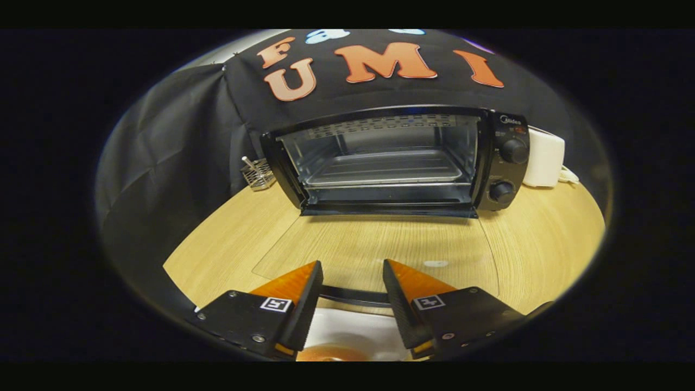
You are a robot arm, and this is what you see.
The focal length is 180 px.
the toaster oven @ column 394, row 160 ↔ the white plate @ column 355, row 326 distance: 0.306 meters.
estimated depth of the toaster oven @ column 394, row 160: 0.321 meters.
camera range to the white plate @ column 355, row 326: 0.134 meters.
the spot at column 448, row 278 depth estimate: 0.157 meters.
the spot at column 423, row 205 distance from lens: 0.233 meters.
